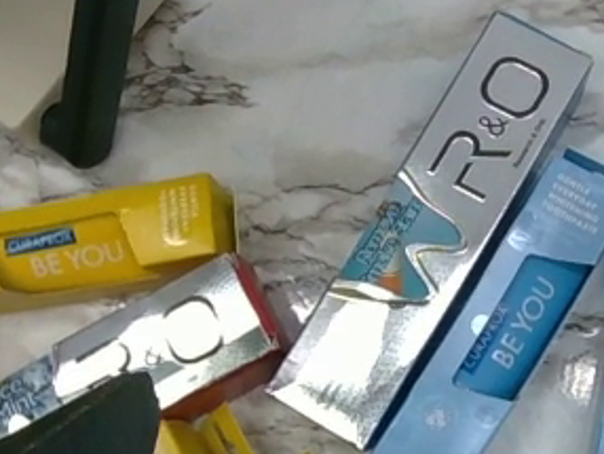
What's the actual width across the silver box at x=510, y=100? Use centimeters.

Best guess: 4.4cm.

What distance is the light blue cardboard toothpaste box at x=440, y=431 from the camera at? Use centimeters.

I'd estimate 32.6cm.

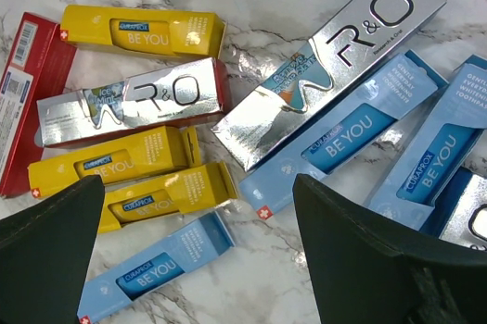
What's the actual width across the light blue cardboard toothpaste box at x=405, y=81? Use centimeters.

Best guess: 3.9cm.

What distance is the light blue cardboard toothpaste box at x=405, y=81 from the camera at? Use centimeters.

I'd estimate 25.9cm.

